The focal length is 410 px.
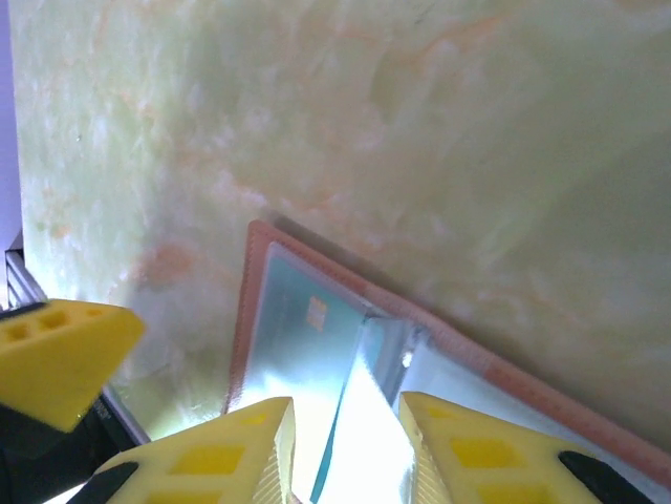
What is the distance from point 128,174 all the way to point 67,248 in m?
0.154

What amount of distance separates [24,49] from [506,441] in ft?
1.567

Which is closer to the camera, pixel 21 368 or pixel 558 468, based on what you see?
pixel 558 468

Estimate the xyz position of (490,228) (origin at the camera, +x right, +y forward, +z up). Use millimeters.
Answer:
(40, 106, 6)

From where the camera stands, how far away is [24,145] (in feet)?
1.321

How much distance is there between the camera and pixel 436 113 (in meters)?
0.112

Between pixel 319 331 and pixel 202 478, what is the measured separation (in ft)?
0.282

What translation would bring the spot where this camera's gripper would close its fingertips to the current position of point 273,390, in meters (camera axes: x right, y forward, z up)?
(-0.029, 0.077, -0.021)

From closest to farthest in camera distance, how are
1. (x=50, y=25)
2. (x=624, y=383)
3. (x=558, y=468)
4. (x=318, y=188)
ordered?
(x=558, y=468), (x=624, y=383), (x=318, y=188), (x=50, y=25)

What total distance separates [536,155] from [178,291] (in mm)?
191

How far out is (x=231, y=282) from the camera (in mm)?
189

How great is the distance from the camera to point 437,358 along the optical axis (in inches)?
4.66

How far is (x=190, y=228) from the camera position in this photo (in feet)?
0.681

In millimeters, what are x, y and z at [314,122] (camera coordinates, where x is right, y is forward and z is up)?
(-9, 143, 46)

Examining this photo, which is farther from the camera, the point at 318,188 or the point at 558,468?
the point at 318,188

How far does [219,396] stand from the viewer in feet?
0.686

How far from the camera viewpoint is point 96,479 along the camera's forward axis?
0.061m

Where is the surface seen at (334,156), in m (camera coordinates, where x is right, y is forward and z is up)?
(-0.001, 0.138, 0.032)

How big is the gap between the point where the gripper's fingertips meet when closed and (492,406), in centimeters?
4.3

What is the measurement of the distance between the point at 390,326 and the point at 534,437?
0.060 m

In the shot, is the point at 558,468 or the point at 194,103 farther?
the point at 194,103

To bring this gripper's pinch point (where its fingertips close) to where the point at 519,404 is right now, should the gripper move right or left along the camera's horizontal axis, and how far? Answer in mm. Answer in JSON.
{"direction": "right", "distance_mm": 45}

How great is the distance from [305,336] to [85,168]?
24.7 centimetres

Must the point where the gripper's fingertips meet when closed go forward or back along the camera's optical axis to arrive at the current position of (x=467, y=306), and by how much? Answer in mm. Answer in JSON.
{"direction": "forward", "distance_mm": 20}

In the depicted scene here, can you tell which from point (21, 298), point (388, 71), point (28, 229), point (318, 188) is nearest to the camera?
point (388, 71)

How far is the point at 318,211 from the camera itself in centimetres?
14.7

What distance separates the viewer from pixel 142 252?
0.819 feet
